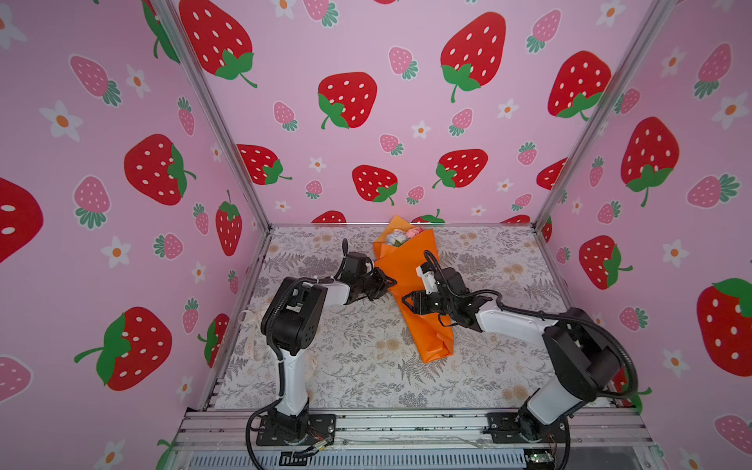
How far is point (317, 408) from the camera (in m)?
0.790
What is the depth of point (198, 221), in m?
0.839
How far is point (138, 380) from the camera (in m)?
0.630
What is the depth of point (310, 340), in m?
0.571
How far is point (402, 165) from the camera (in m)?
1.064
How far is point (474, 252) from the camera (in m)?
1.149
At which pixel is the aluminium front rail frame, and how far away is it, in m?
(211, 438), 0.750 m
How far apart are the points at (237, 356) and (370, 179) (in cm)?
75.3
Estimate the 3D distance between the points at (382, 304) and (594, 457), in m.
0.692
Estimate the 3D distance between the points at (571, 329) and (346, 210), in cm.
93.7
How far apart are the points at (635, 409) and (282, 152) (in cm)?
134.2
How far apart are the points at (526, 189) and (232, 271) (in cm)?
116.8
